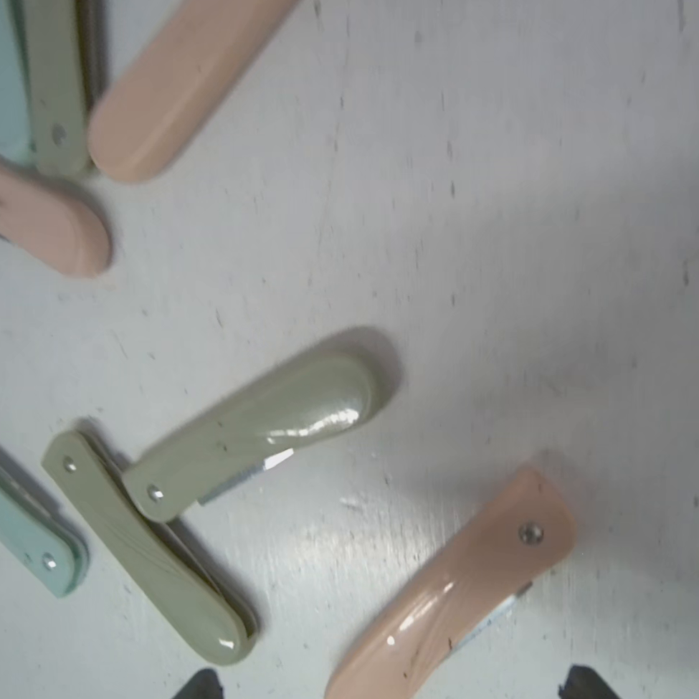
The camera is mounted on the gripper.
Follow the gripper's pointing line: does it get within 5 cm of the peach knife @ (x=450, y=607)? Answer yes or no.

yes

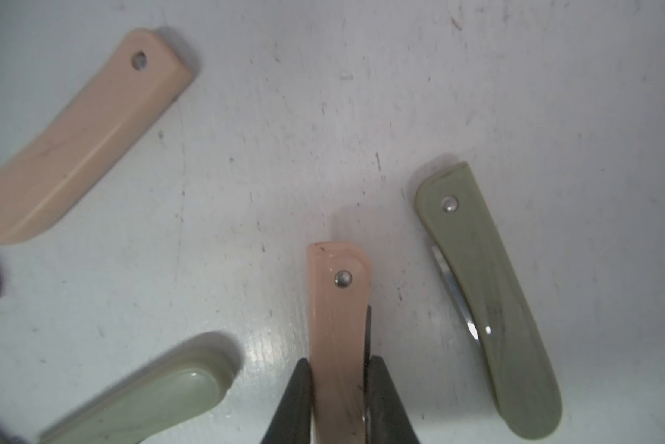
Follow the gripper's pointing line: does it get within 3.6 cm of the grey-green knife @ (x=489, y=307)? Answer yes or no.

no

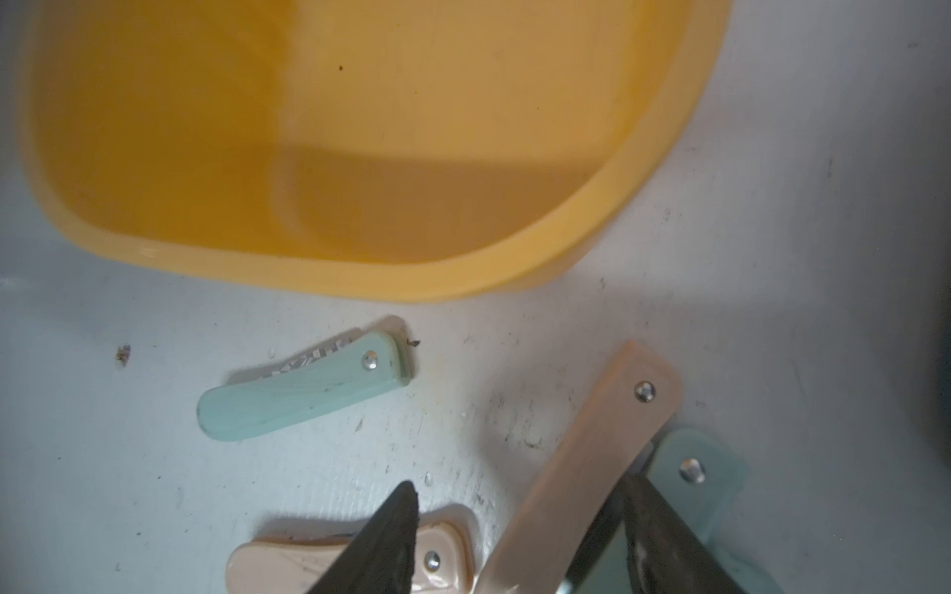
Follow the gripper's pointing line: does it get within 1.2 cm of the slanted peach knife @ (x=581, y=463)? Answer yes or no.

no

